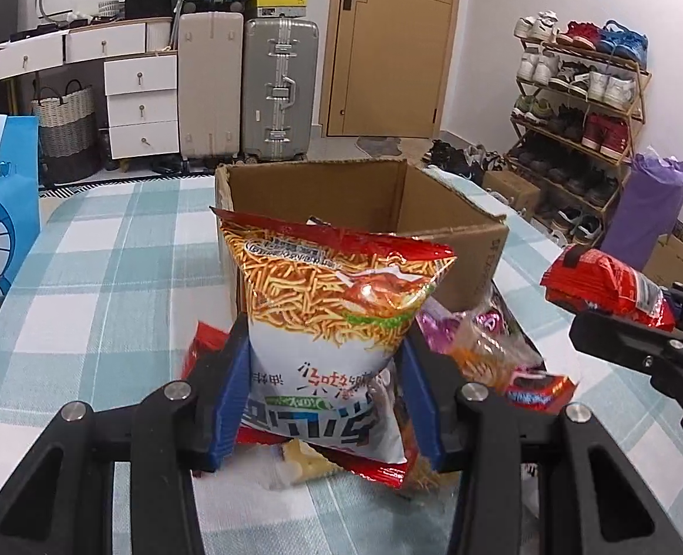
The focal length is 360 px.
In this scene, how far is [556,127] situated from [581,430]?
2055 millimetres

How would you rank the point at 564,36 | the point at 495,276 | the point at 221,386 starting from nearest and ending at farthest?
the point at 221,386 → the point at 495,276 → the point at 564,36

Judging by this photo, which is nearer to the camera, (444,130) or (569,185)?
(569,185)

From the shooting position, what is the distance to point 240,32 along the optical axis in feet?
4.560

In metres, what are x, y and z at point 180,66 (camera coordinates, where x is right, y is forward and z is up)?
(-0.770, 1.389, 0.989)

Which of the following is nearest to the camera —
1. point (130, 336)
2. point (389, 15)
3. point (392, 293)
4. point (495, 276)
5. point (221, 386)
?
point (221, 386)

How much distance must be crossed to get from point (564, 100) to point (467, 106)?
117.1cm

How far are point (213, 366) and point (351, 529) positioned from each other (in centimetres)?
17.6

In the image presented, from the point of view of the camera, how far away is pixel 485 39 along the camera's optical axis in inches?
89.14

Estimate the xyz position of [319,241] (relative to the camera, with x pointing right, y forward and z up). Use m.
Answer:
(-0.008, 0.125, 0.012)

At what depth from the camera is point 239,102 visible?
163.6 centimetres

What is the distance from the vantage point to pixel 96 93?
1457 mm

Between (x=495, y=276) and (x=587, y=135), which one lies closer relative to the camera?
(x=495, y=276)

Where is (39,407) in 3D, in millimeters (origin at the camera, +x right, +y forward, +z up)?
(-245, 208, -120)

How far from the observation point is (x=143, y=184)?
0.545 meters

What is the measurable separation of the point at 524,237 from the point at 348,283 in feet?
1.694

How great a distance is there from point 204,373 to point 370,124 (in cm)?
291.6

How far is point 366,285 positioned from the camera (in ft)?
0.385

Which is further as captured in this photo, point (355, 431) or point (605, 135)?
point (605, 135)

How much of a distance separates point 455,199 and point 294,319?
28.5 cm

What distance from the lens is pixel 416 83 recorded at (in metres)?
2.650

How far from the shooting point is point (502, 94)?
2.283 metres

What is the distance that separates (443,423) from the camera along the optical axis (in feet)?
0.278
